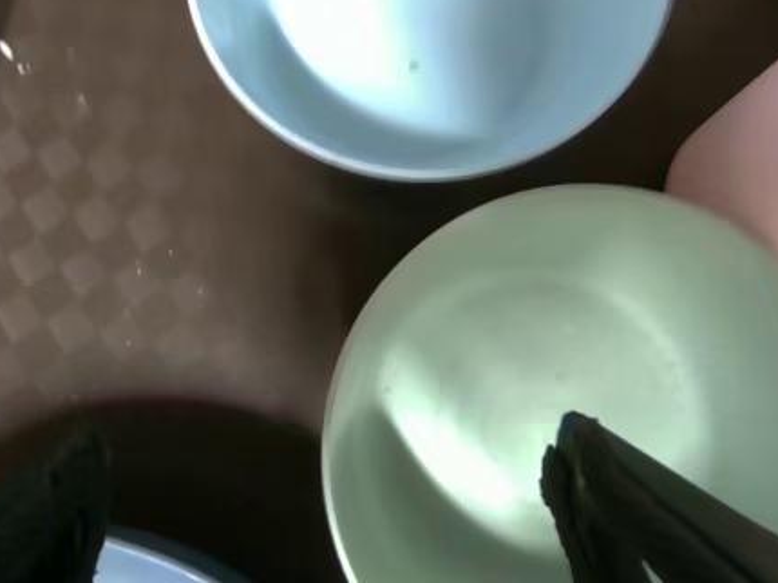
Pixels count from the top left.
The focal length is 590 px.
1. If only the left half of the picture were blacked out, would the brown serving tray at 89,258 be mostly blacked out too?
(a) no
(b) yes
(b)
2. If the image were rotated a full 360 degrees, which side would the mint green bowl at 596,348 be on, left or right?
(a) right
(b) left
(a)
